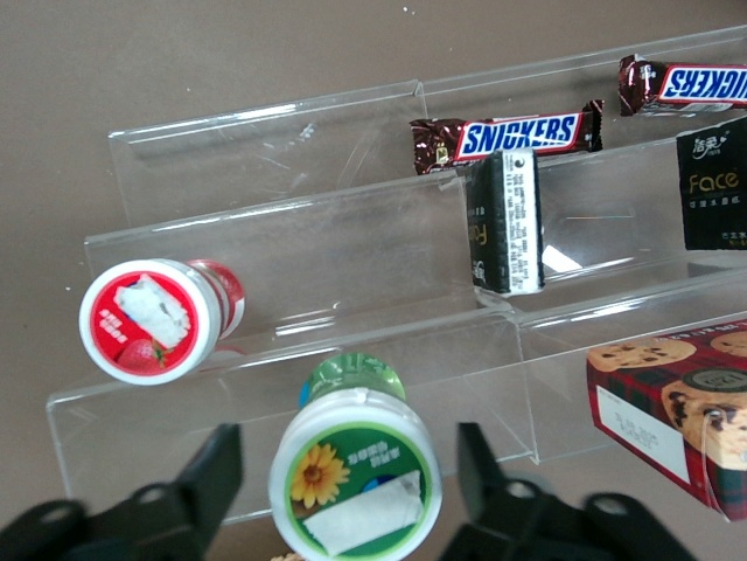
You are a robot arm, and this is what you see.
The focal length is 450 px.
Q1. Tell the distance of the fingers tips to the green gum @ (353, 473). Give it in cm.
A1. 1.9 centimetres.

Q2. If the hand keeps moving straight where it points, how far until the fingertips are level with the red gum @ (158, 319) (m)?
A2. 0.040 metres.

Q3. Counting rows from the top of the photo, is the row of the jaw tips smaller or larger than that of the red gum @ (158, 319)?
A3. Larger.

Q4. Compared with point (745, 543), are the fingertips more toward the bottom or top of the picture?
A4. Top.

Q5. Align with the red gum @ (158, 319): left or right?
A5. Left.

